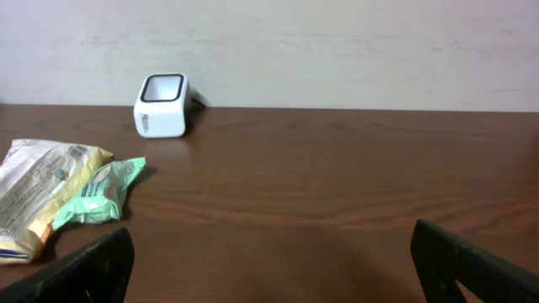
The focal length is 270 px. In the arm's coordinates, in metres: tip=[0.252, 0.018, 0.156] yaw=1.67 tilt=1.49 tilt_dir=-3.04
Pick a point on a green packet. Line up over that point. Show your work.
Green packet: pixel (94, 206)
Where the gripper would land: below the picture
Offset right in the picture: about -0.197 m
Offset up in the picture: about 0.166 m
Picture right, in the arm's axes = (cos(yaw), sin(yaw)) = (cos(1.67), sin(1.67)) = (-0.099, 0.995)
Picture up, in the arm's axes = (-sin(yaw), cos(yaw)) = (-0.995, -0.099)
Move = offset right * picture right + offset up * picture up = -0.197 * (-0.099, 0.995) + 0.166 * (-0.995, -0.099) = (-0.146, -0.212) m
Target = tip + move = (0.252, 0.018) + (-0.146, -0.212) = (0.106, -0.194) m
Length of the move = sqrt((-0.146)^2 + (-0.212)^2) = 0.257 m
Lined up already (within 0.02 m)? 0.257 >= 0.02, so no
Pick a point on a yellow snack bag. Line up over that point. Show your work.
Yellow snack bag: pixel (47, 167)
Where the gripper would land: below the picture
Offset right in the picture: about -0.272 m
Offset up in the picture: about 0.209 m
Picture right, in the arm's axes = (cos(yaw), sin(yaw)) = (cos(1.67), sin(1.67)) = (-0.099, 0.995)
Picture up, in the arm's axes = (-sin(yaw), cos(yaw)) = (-0.995, -0.099)
Move = offset right * picture right + offset up * picture up = -0.272 * (-0.099, 0.995) + 0.209 * (-0.995, -0.099) = (-0.181, -0.291) m
Target = tip + move = (0.252, 0.018) + (-0.181, -0.291) = (0.071, -0.273) m
Length of the move = sqrt((-0.181)^2 + (-0.291)^2) = 0.343 m
Lined up already (within 0.02 m)? 0.343 >= 0.02, so no
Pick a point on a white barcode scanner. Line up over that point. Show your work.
White barcode scanner: pixel (163, 101)
Where the gripper would land: below the picture
Offset right in the picture: about -0.186 m
Offset up in the picture: about 0.391 m
Picture right, in the arm's axes = (cos(yaw), sin(yaw)) = (cos(1.67), sin(1.67)) = (-0.099, 0.995)
Picture up, in the arm's axes = (-sin(yaw), cos(yaw)) = (-0.995, -0.099)
Move = offset right * picture right + offset up * picture up = -0.186 * (-0.099, 0.995) + 0.391 * (-0.995, -0.099) = (-0.371, -0.224) m
Target = tip + move = (0.252, 0.018) + (-0.371, -0.224) = (-0.119, -0.206) m
Length of the move = sqrt((-0.371)^2 + (-0.224)^2) = 0.433 m
Lined up already (within 0.02 m)? 0.433 >= 0.02, so no
